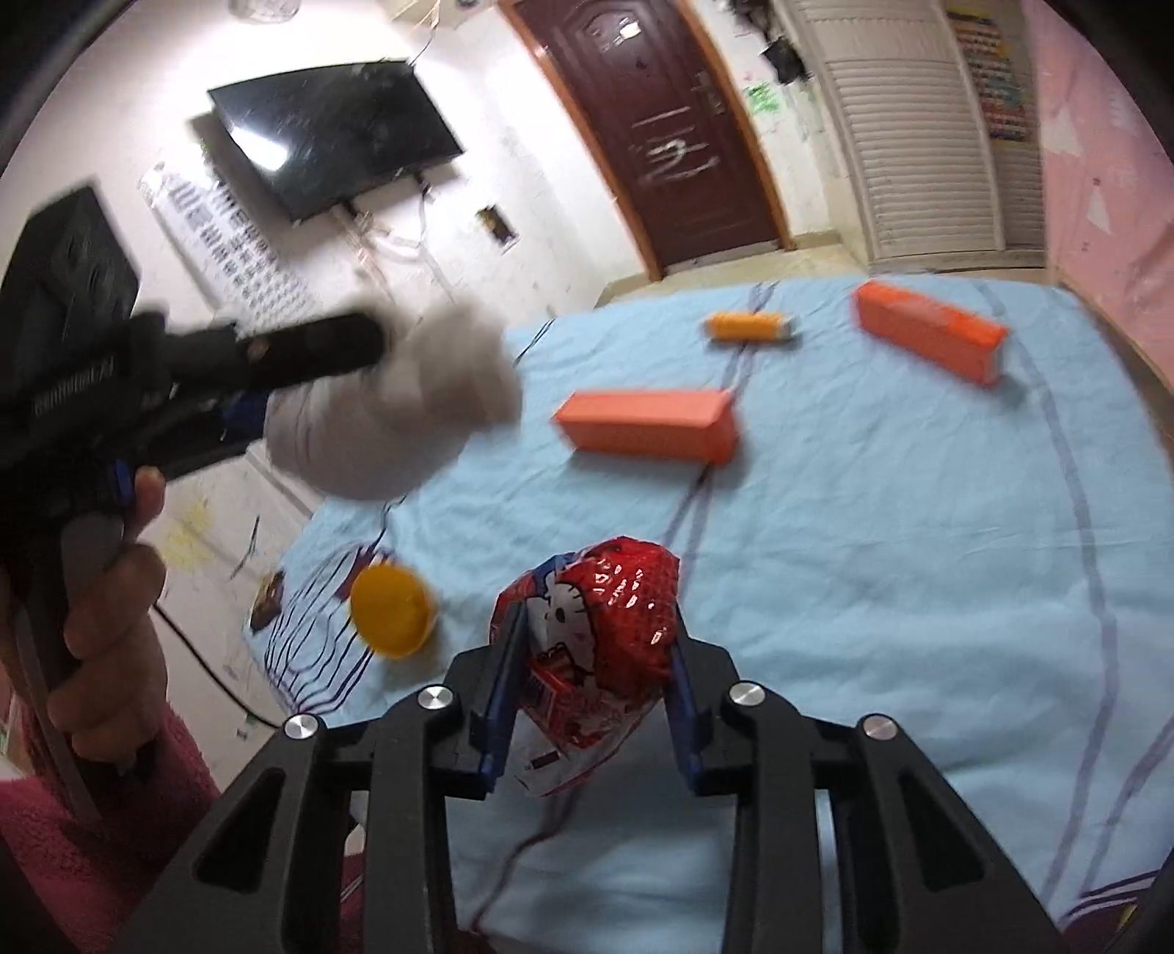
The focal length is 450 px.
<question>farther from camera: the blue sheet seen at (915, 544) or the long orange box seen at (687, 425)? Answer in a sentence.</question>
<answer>When the blue sheet seen at (915, 544) and the long orange box seen at (687, 425) are compared by camera distance, the farther is the long orange box.</answer>
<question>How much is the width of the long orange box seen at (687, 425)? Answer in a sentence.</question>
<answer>To grasp the long orange box seen at (687, 425), the gripper must open about 32 millimetres.</answer>
